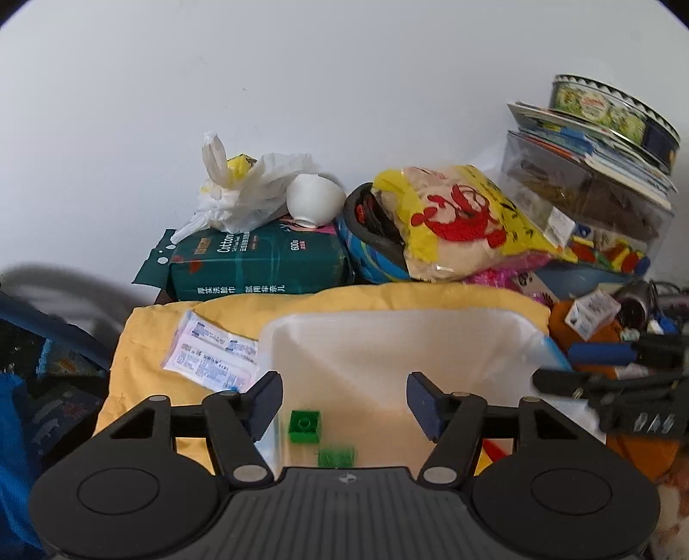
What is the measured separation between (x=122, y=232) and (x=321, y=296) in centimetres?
48.0

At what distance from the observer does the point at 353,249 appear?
49.5 cm

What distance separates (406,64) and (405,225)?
31.3cm

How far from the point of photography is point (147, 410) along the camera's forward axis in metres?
0.079

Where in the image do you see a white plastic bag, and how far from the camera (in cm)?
(241, 194), 41.0 cm

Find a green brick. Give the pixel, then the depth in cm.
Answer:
[305,427], 31.7 cm

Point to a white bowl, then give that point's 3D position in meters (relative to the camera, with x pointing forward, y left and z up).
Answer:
[315,200], at (0.476, 0.045, 0.161)

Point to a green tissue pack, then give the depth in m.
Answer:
(259, 263), 0.439 m

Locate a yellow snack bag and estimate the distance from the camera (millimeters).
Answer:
[465, 220], 392 millimeters

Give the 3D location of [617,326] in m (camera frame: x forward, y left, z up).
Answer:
(0.382, -0.447, -0.033)

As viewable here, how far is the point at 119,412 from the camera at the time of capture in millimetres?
291

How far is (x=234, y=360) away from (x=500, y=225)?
0.387m

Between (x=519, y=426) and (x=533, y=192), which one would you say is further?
(x=533, y=192)

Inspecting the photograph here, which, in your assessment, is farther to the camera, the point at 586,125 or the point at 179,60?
the point at 179,60

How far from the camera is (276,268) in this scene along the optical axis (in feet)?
1.466

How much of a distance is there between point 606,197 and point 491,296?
28.2 cm

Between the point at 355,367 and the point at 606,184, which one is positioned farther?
the point at 606,184

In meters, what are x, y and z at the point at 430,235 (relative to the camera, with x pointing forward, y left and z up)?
(0.390, -0.109, 0.088)

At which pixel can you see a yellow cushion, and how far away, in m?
(147, 345), 0.350 m

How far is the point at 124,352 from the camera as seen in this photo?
0.342 meters

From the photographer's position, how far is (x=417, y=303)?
0.435 m

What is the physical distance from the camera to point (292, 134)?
0.503 m

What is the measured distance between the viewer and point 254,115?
1.541ft
